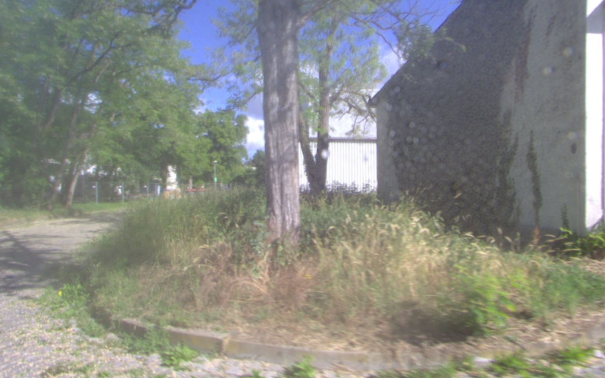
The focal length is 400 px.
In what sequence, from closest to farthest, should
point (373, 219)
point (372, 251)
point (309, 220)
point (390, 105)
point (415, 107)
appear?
point (372, 251), point (373, 219), point (309, 220), point (415, 107), point (390, 105)

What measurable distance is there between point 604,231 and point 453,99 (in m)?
4.79

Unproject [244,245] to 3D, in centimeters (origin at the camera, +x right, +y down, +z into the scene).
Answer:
(-73, 69, 502)

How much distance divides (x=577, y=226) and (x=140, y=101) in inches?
972

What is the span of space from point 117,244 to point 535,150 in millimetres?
8108

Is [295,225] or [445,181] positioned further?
[445,181]

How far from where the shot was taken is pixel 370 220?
521cm

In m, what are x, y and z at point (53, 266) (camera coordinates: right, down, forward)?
(-5.13, 1.53, 8.13)

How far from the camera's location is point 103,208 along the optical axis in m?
27.8

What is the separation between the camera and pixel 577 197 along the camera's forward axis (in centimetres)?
633

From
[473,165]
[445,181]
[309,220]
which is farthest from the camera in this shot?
[445,181]

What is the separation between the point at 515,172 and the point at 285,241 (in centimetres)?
503

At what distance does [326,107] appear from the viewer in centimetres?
1472

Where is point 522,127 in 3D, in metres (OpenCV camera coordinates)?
(4.10, -1.11, 7.56)

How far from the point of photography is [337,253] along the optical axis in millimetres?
5073

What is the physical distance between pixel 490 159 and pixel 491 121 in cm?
74

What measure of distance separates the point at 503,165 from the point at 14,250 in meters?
11.7

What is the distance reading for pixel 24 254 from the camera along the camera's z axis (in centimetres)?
955

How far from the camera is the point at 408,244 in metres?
4.59

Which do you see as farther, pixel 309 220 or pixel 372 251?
pixel 309 220

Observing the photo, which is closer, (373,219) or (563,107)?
(373,219)

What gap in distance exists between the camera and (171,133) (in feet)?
125

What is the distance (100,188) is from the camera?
3405 cm
